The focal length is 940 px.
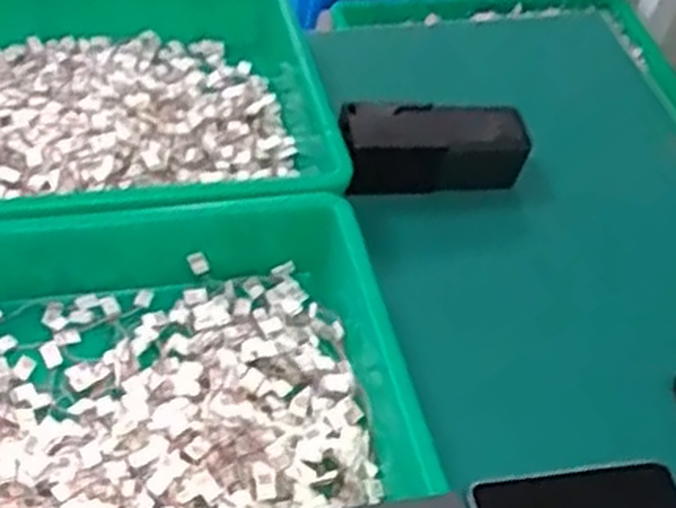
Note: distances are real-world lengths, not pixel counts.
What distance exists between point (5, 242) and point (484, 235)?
407mm

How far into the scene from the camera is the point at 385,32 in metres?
1.074

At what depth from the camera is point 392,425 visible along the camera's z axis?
664 millimetres

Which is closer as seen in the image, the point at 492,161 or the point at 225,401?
the point at 225,401

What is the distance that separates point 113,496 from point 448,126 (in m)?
0.431

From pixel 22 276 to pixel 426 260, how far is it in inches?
13.39

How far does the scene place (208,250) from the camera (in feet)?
2.326

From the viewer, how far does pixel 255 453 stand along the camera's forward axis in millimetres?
610

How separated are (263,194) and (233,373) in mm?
145

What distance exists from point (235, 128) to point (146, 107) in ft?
0.263

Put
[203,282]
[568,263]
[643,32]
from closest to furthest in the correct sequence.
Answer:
[203,282]
[568,263]
[643,32]

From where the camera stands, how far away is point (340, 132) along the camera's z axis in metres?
0.802

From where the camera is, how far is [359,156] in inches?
31.50

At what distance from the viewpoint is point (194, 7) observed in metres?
0.895

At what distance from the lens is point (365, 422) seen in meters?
0.659

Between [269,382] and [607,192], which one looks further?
[607,192]

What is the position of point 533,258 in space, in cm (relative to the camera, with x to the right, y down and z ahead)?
(16.2, 0.5, 82.0)

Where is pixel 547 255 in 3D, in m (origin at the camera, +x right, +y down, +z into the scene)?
(0.174, 0.003, 0.822)

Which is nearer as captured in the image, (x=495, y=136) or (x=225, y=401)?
(x=225, y=401)

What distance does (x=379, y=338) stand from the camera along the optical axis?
2.300 feet

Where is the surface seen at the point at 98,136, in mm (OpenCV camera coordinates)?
(-196, -97, 758)

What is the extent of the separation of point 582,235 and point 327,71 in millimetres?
376

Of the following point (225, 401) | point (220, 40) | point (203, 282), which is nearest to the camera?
point (225, 401)
